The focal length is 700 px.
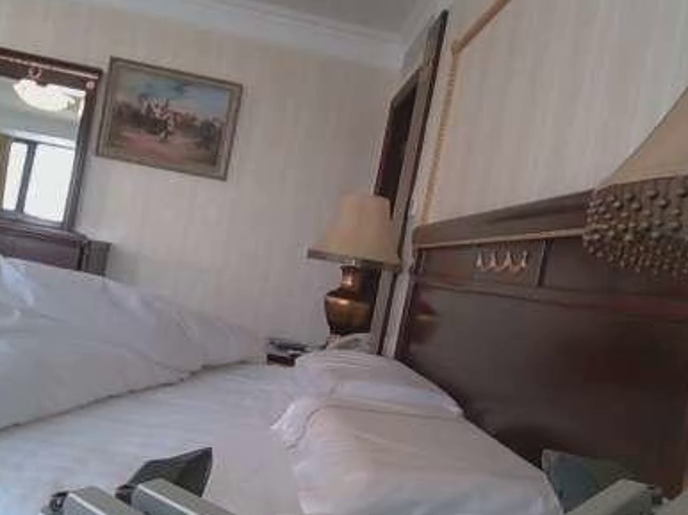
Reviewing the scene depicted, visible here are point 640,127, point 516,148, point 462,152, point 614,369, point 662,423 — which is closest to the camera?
point 662,423

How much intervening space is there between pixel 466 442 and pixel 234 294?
319.4cm

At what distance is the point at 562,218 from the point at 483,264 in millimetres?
470

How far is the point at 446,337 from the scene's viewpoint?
2.115 metres

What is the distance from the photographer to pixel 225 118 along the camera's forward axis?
4306 mm

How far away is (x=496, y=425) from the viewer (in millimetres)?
1588

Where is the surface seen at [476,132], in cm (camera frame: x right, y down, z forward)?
(44.9, -41.9, 239.5)

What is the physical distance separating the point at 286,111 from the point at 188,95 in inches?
23.41

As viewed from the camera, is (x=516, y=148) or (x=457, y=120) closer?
(x=516, y=148)

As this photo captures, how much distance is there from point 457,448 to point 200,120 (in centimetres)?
349.2

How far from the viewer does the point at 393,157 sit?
13.975 ft

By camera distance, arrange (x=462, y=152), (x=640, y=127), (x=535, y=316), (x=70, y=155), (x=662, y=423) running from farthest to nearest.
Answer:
(x=70, y=155)
(x=462, y=152)
(x=535, y=316)
(x=640, y=127)
(x=662, y=423)

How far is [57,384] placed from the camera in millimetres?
1282

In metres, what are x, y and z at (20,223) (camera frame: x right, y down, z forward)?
(-1.769, -0.182, 3.833)

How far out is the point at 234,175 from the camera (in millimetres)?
4314

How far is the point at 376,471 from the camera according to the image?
95.7cm

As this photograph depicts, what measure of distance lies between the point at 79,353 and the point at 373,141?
3.260 metres

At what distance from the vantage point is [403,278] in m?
3.042

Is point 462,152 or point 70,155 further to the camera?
point 70,155

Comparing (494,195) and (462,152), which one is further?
(462,152)

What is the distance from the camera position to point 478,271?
1.922 metres

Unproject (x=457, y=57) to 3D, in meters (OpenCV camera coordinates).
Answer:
(0.463, -0.814, 2.912)

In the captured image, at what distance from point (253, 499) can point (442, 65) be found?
2.524 m
